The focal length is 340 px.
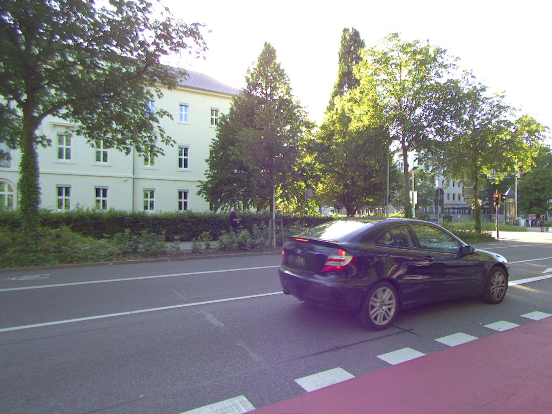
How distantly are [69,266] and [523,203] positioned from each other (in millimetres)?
62952

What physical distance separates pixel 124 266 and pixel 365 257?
310 inches

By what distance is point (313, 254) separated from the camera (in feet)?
13.4

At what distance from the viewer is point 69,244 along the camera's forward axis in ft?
37.0

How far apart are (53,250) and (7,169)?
843 inches

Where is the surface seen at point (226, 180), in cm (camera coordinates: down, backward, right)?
(-171, -2303, -328)

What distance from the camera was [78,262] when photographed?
10.6m

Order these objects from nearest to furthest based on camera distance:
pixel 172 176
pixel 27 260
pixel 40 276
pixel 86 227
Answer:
pixel 40 276 < pixel 27 260 < pixel 86 227 < pixel 172 176

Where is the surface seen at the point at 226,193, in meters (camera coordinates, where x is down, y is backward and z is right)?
(-0.87, -23.47, -3.37)

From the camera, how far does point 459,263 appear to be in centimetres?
511

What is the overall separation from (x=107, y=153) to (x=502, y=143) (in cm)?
2964

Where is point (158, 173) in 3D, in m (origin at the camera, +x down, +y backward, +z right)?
(-3.01, -32.18, -10.83)

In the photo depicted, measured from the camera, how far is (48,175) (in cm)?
2798

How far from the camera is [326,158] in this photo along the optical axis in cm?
2366

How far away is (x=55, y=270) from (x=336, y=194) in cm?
2280

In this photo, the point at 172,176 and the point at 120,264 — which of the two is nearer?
the point at 120,264

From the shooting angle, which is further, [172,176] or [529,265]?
[172,176]

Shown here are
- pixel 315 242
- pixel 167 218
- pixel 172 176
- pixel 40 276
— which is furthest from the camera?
pixel 172 176

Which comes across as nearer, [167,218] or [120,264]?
[120,264]

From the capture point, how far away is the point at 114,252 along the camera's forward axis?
11.8 m

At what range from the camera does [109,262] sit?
11.0 metres

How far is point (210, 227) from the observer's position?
18955mm

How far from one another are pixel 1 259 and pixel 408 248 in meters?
11.0
